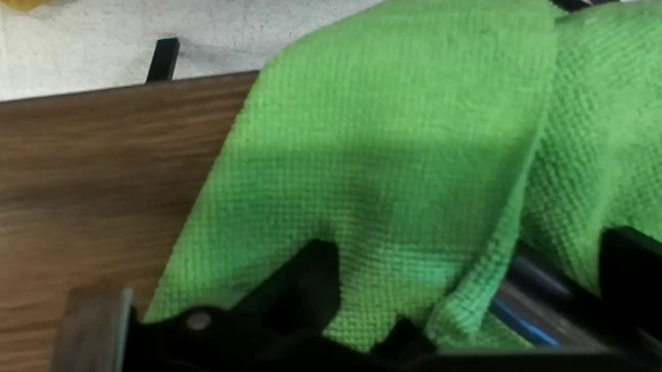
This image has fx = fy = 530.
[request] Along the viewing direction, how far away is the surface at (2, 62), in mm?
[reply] Somewhere near 833 mm.
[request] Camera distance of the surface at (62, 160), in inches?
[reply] I'd estimate 5.4 in.
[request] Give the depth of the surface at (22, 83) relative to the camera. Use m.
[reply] The surface at (22, 83) sits about 0.840 m away.
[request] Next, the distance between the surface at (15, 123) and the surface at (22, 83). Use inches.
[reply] Around 32.1 in.
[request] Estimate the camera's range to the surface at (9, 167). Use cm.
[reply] It's 13.9 cm away.
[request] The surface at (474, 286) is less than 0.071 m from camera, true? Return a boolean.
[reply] False
